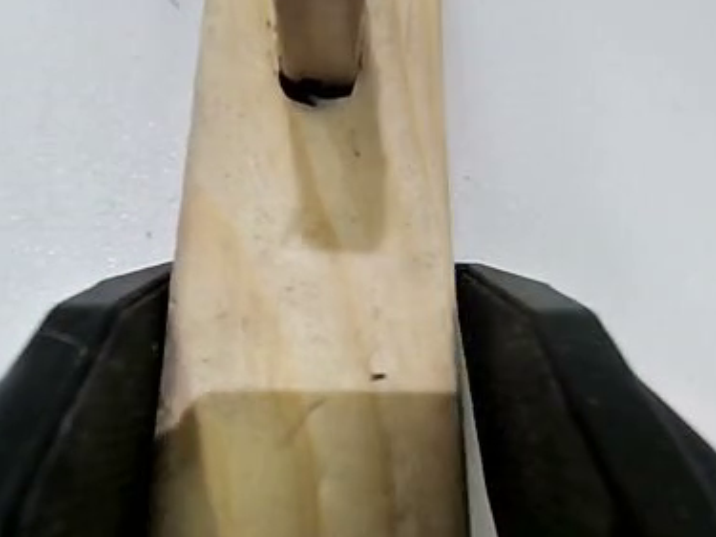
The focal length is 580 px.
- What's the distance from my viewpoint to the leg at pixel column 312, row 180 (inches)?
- about 3.4 in
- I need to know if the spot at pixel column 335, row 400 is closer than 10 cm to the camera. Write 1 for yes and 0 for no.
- 1
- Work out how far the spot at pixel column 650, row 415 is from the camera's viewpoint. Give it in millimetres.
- about 62 mm
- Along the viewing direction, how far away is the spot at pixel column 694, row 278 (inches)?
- about 4.3 in
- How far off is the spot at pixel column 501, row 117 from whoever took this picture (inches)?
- about 4.3 in
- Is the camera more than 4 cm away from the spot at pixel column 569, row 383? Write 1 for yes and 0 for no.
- 1
